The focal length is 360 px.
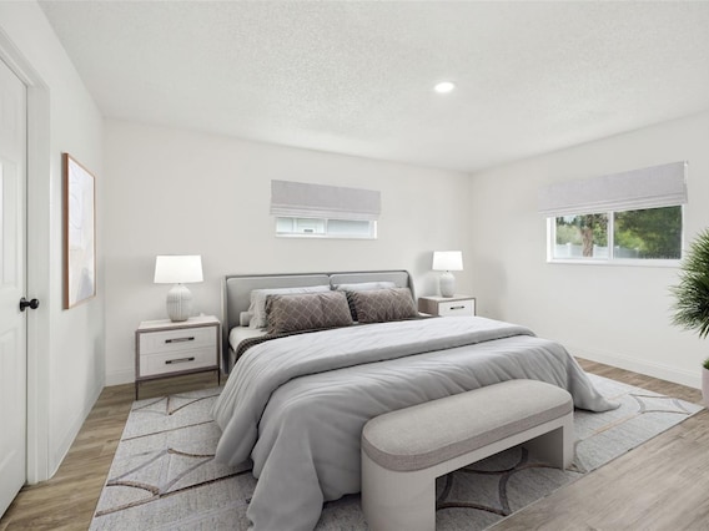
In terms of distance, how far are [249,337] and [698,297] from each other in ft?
11.4

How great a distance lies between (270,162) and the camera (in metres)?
4.09

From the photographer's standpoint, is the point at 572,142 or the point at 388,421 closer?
the point at 388,421

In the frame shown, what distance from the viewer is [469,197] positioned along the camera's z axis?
18.0 ft

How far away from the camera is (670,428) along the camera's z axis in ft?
7.91

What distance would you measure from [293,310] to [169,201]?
67.2 inches

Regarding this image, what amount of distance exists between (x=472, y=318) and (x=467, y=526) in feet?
6.04

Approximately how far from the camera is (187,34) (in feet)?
7.03

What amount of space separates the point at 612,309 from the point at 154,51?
4.65 m

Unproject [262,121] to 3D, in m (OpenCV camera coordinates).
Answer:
(-0.85, -1.34, 3.41)

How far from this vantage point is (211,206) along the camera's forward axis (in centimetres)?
380

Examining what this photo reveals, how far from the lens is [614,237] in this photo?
3847 millimetres

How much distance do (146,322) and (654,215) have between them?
5.03 m

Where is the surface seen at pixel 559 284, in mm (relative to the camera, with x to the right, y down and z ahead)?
(2495, 234, 4298)

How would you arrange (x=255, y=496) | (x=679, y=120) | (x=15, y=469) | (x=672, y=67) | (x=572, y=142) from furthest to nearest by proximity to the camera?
1. (x=572, y=142)
2. (x=679, y=120)
3. (x=672, y=67)
4. (x=15, y=469)
5. (x=255, y=496)

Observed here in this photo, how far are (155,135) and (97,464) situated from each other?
283cm

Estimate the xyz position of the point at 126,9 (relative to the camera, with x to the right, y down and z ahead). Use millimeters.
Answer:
(-1193, -1349, 1955)

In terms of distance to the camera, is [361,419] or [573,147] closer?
[361,419]

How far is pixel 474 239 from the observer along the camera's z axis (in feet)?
17.9

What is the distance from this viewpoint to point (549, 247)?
14.6 ft

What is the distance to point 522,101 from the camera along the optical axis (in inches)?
115

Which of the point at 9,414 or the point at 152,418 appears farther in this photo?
the point at 152,418

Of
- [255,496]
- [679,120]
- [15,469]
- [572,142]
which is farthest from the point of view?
[572,142]
